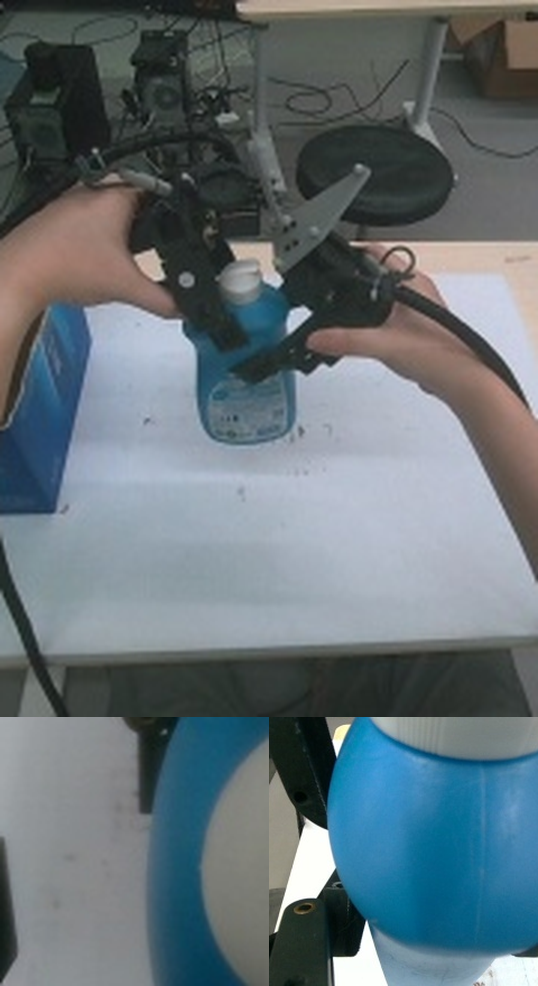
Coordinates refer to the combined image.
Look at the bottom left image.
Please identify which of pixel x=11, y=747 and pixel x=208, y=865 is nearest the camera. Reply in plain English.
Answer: Pixel x=11, y=747 and pixel x=208, y=865 differ in depth, and the closer of them is pixel x=208, y=865.
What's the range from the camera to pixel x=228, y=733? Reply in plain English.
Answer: Seen from the camera, pixel x=228, y=733 lies at a depth of 0.08 metres.
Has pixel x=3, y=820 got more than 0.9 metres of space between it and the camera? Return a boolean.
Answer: false
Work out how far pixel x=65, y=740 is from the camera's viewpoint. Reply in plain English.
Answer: Pixel x=65, y=740 is at a depth of 0.36 metres.
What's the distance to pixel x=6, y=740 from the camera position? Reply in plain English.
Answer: Pixel x=6, y=740 sits 0.36 metres from the camera.
